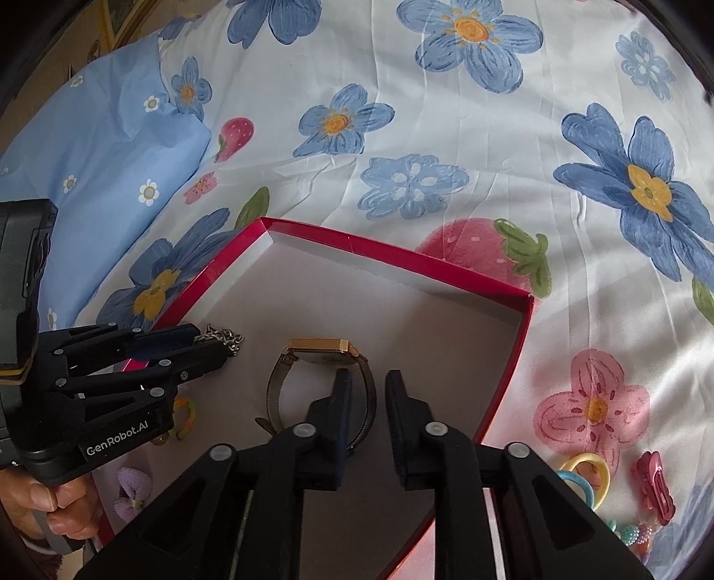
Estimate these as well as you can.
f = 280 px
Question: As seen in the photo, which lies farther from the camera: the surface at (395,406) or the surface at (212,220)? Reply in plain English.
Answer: Of the surface at (395,406) and the surface at (212,220), the more distant from the viewpoint is the surface at (212,220).

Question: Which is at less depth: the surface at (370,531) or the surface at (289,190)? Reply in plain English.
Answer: Between the surface at (370,531) and the surface at (289,190), the one more in the foreground is the surface at (370,531).

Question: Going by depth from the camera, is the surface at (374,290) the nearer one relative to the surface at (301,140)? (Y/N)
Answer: Y

